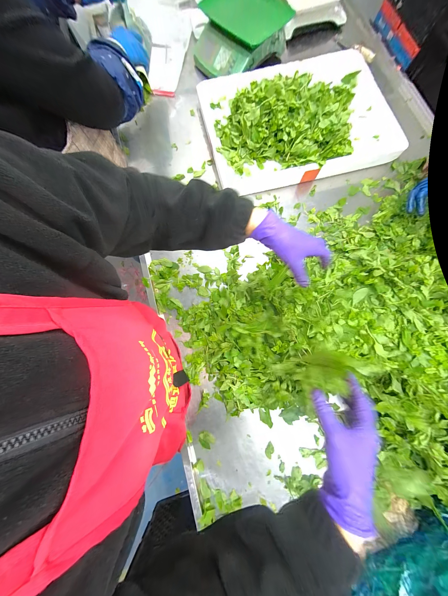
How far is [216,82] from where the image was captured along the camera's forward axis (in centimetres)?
68.1

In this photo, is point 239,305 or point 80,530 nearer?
point 80,530

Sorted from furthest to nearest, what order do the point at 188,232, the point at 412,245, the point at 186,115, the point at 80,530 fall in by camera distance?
the point at 186,115, the point at 412,245, the point at 188,232, the point at 80,530

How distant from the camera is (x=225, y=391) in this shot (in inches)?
19.41

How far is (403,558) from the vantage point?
372 mm

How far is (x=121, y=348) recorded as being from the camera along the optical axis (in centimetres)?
20.6

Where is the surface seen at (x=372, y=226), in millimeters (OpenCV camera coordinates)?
(459, -221, 600)

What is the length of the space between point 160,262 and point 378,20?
1843 millimetres

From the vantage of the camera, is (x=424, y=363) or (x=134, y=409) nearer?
(x=134, y=409)

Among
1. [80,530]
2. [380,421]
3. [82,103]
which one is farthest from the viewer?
[380,421]

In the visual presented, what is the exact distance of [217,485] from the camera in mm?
477

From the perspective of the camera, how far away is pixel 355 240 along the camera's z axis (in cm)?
55.7

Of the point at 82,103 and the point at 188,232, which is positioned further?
the point at 82,103

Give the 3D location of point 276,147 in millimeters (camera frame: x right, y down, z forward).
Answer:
(165, -473, 608)

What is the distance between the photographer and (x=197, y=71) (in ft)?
2.409

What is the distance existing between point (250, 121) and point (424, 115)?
0.638 metres

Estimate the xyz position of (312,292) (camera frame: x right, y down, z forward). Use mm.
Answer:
(221, -14, 486)

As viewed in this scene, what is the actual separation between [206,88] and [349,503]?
1090 mm

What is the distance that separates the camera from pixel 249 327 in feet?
1.466

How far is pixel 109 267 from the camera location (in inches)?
9.56

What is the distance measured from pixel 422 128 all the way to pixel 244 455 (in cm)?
119.6

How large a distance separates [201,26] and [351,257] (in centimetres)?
104.8

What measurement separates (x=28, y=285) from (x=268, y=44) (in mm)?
1085
